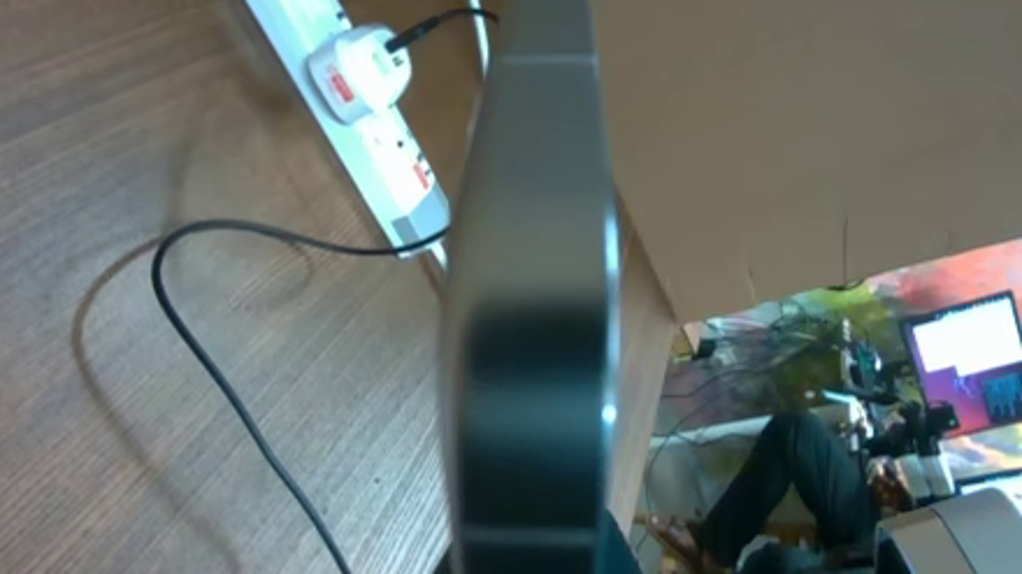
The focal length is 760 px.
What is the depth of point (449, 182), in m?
0.61
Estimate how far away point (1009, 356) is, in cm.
225.2
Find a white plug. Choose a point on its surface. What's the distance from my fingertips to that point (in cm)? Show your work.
Where the fingertips would meet: at (532, 545), depth ≈ 9.5 cm
White plug: at (361, 75), depth ≈ 45.2 cm
Forward = object depth − fingertip depth = 45.2 − 9.5 = 35.7 cm
Right of the fingertips ≈ -10.7 cm
Down from the fingertips ≈ -15.6 cm
Straight-line distance = √(forward² + right² + down²) = √(35.7² + (-10.7)² + (-15.6)²) = 40.4 cm
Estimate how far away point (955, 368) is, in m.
2.29
